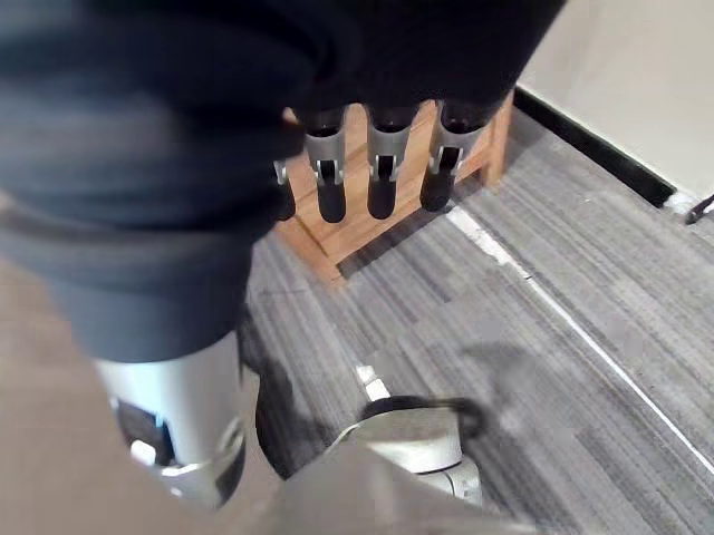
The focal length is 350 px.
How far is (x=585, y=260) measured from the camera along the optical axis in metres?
0.60

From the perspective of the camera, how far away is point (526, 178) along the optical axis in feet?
2.25

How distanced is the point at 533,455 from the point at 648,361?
22.4 cm

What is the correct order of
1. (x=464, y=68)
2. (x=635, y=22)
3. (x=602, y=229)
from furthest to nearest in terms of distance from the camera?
(x=602, y=229) → (x=635, y=22) → (x=464, y=68)

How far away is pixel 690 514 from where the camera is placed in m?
0.44

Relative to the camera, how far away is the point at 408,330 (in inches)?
25.43

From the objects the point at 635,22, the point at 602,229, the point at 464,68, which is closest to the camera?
the point at 464,68

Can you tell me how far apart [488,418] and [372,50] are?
59.5 cm

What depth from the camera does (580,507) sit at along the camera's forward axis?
47.7cm

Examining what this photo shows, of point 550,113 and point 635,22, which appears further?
point 550,113

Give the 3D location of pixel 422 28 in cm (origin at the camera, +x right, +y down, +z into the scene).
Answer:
(1.4, -4.4, 6.1)

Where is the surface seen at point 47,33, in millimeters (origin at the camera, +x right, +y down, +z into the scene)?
(-31, -27, 37)

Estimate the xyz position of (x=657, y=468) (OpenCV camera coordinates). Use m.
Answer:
(0.427, 0.248, 0.470)

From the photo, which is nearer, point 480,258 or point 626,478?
point 626,478

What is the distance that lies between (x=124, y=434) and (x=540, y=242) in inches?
27.55

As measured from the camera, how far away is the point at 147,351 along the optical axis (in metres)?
0.07

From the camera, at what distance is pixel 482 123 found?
11.9 centimetres

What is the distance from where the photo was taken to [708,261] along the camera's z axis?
0.55 metres

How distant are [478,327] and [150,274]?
626 mm

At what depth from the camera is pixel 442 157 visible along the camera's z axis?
0.490 ft

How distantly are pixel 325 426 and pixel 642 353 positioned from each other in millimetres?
513

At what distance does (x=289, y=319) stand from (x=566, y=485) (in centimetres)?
52.8
